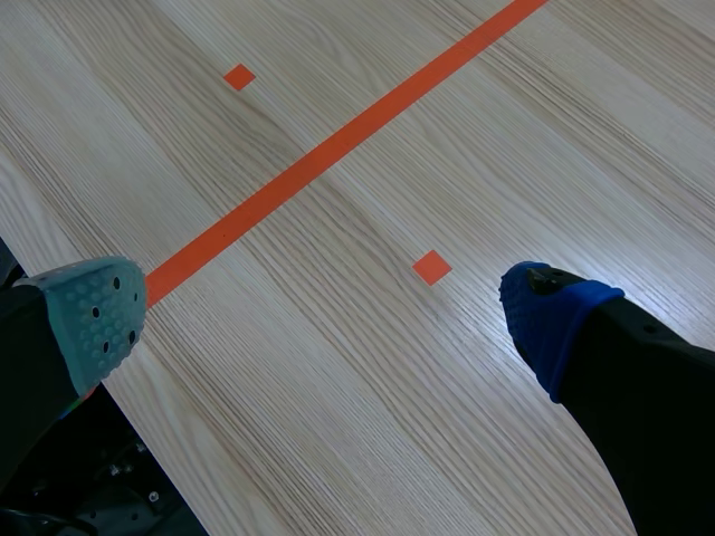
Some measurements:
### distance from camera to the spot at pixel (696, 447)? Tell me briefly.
The distance from the camera to the spot at pixel (696, 447) is 6.3 cm.

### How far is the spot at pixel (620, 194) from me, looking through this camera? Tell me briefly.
The range from the camera to the spot at pixel (620, 194) is 31.8 cm.

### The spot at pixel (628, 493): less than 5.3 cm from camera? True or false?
false

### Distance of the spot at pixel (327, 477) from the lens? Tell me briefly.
The z-distance from the camera to the spot at pixel (327, 477) is 25.7 cm.

